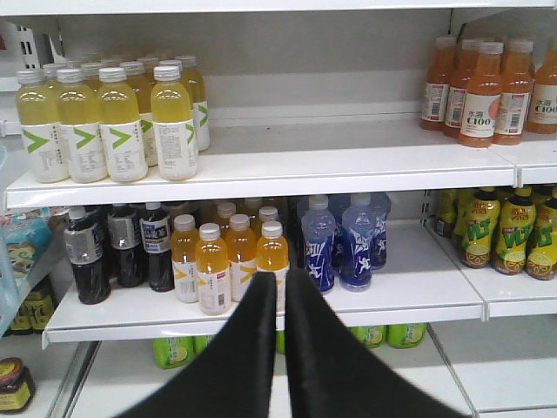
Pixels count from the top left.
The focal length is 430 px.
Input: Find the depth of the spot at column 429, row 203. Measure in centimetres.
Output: 116.1 cm.
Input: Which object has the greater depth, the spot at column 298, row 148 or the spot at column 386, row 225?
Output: The spot at column 386, row 225.
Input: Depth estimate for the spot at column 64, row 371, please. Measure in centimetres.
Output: 107.7 cm.
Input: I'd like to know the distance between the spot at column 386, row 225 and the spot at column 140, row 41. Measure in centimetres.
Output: 76.1 cm.
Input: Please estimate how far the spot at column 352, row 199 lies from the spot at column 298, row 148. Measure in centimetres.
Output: 15.7 cm.
